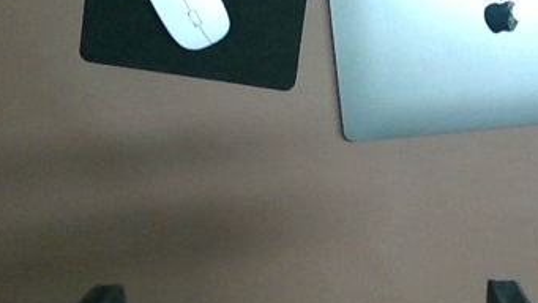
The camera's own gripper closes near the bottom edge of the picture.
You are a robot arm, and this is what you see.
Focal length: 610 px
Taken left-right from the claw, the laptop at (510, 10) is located 15.5 cm to the right.
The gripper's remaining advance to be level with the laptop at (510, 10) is 39.4 cm.
